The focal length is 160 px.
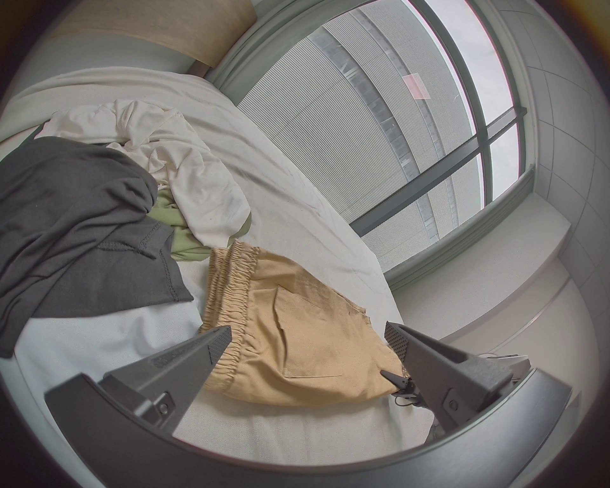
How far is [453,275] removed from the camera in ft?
4.915

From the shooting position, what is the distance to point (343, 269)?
1.895ft

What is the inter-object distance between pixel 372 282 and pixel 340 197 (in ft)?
2.450

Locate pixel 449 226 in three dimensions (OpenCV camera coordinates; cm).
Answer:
(166.9, -20.5, 150.6)

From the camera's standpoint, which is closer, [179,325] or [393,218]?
[179,325]

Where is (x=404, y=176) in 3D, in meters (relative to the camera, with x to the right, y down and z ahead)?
(0.856, -0.582, 1.209)

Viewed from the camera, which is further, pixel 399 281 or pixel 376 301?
pixel 399 281

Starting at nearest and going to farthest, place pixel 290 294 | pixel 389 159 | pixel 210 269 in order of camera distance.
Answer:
1. pixel 210 269
2. pixel 290 294
3. pixel 389 159

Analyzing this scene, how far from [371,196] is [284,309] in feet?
4.465

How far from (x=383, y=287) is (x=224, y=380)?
1.148m

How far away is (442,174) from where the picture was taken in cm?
105.9

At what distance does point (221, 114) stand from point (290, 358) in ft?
2.476

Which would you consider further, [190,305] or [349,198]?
[349,198]

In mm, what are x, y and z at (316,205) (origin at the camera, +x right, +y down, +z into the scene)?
(59, -188, 779)

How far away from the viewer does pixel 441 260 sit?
1559mm

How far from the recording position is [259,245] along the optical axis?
29.6 centimetres

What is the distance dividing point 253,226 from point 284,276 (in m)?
0.145

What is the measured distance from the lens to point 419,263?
156.3cm

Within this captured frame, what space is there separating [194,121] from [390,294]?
146.0cm

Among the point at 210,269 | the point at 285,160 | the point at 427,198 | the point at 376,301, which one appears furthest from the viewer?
the point at 427,198

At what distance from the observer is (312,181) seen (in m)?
1.180

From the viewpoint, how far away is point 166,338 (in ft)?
0.317

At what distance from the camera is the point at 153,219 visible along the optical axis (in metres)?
0.134
